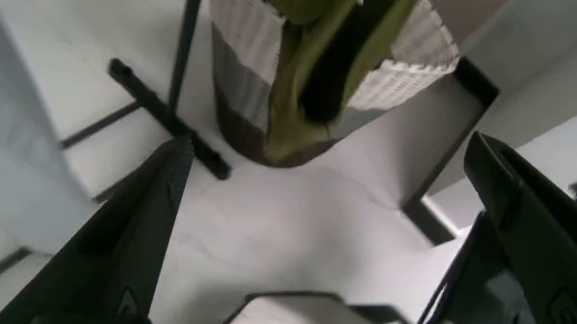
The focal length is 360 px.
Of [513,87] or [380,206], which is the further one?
[513,87]

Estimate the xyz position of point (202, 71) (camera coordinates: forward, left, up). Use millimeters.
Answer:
(1004, 239, 252)

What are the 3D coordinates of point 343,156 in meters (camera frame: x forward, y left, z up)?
(1.060, -0.164, 0.016)

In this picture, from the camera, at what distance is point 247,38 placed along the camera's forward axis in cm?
62.0

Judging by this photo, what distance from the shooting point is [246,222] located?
0.858m

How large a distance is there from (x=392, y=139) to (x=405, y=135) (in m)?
0.067

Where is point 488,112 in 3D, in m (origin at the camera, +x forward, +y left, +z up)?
(1.281, -0.730, 0.181)

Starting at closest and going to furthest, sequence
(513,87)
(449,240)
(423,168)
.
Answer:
(449,240)
(423,168)
(513,87)

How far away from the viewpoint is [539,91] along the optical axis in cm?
98.4

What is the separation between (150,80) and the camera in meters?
0.924

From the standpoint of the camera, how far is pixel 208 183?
34.24 inches

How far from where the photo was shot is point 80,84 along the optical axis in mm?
849

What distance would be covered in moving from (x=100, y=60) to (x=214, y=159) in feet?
1.243

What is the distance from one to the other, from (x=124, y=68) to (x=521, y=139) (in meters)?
0.916

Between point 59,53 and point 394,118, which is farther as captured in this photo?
point 394,118

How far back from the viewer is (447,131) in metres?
1.287

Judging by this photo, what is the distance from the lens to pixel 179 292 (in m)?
0.739

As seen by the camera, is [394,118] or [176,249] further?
[394,118]

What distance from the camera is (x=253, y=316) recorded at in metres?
0.529

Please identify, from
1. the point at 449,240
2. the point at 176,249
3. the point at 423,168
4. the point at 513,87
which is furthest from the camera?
the point at 513,87

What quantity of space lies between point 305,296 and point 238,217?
0.328m

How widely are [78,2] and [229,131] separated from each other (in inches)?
21.21

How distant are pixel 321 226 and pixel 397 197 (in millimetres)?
272
